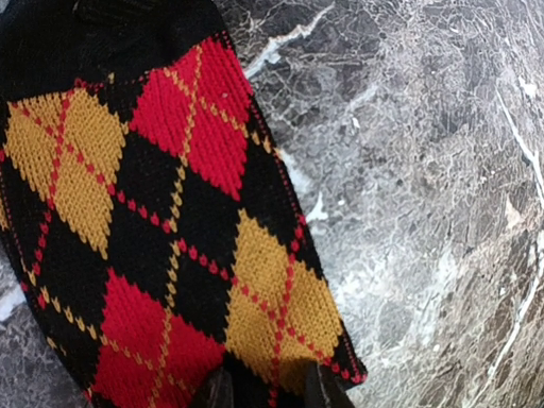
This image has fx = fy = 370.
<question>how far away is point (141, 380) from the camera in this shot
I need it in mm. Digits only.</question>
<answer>84</answer>
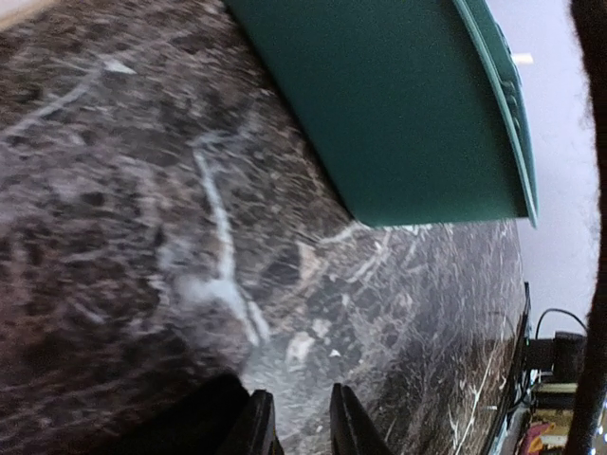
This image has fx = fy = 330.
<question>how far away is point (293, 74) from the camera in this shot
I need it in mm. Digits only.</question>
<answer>118</answer>
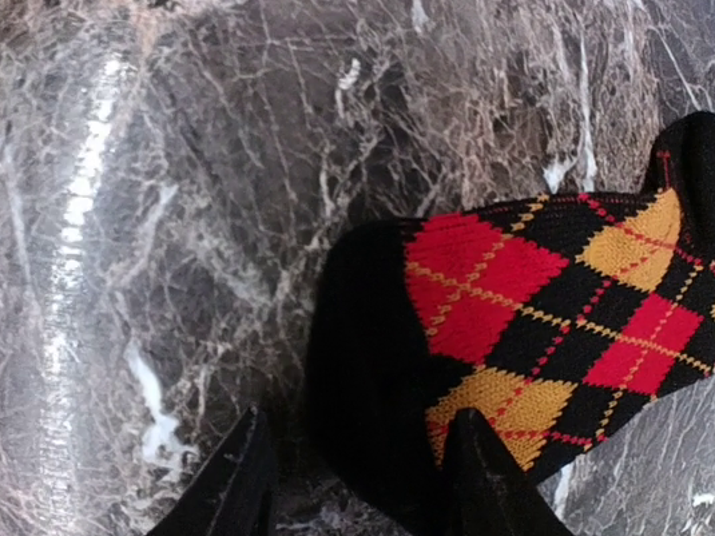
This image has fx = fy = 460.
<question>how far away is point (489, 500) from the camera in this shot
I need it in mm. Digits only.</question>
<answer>53</answer>
